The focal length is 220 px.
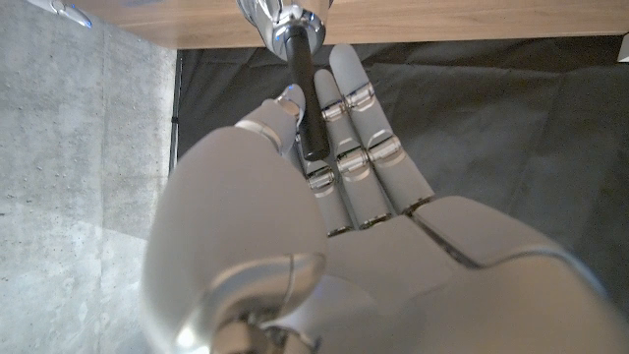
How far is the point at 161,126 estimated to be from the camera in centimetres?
95.2

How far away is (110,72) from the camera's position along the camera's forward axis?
77.2 centimetres

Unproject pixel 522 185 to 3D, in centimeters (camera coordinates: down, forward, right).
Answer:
(0.5, 45.8, 44.5)

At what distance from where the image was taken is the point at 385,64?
56.8 cm

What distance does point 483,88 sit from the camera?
480mm

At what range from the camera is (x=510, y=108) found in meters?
0.46

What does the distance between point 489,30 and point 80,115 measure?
1164 mm

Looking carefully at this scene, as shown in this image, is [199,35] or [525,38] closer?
[525,38]

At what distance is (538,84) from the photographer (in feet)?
1.44

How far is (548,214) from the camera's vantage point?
444 millimetres

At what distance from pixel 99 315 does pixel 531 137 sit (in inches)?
59.06

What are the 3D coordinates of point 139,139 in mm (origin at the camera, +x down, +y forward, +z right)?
(-162, 888, -693)

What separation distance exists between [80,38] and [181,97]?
308mm

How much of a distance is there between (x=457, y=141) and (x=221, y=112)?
2.508ft

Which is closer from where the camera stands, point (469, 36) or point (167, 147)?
point (469, 36)

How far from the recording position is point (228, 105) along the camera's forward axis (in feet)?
2.67

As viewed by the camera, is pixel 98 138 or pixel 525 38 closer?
pixel 525 38
